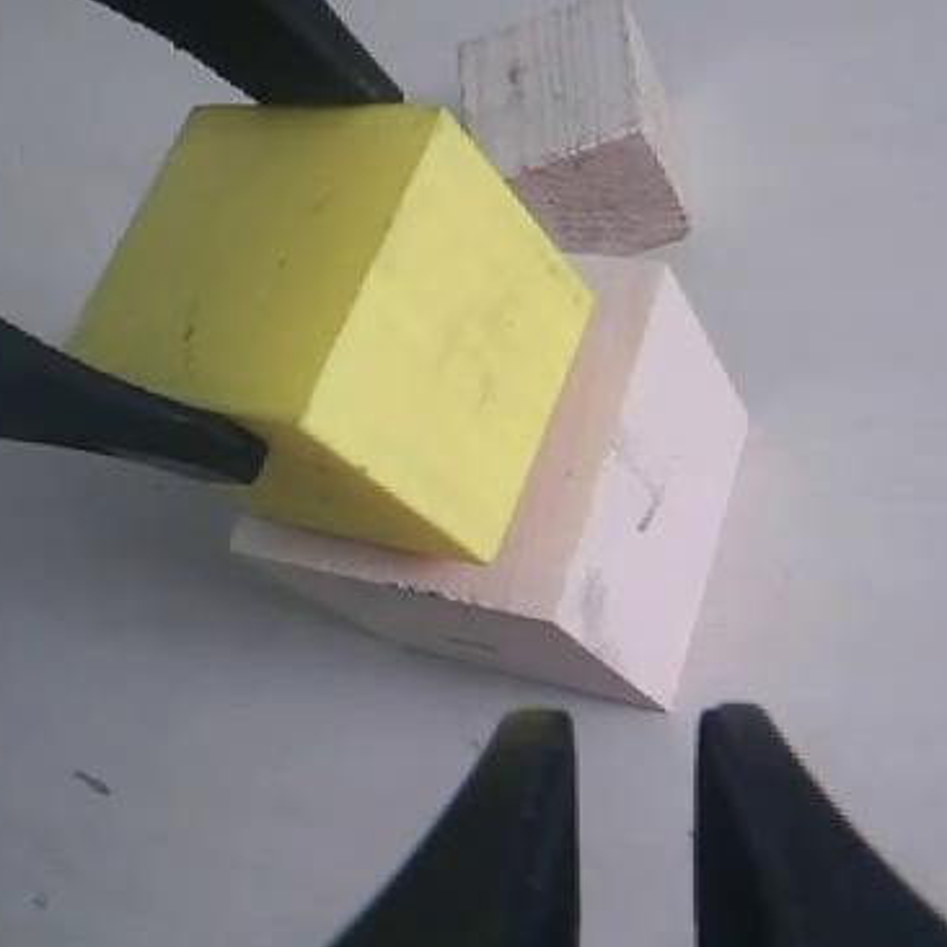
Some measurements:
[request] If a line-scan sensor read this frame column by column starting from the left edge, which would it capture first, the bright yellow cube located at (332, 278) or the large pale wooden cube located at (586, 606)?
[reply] The bright yellow cube.
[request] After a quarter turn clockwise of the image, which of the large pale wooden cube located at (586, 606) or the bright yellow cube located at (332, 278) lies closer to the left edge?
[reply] The large pale wooden cube.
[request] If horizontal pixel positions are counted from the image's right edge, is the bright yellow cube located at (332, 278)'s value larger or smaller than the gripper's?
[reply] Larger.
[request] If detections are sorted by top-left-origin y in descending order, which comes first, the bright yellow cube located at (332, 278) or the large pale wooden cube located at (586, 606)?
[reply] The large pale wooden cube.
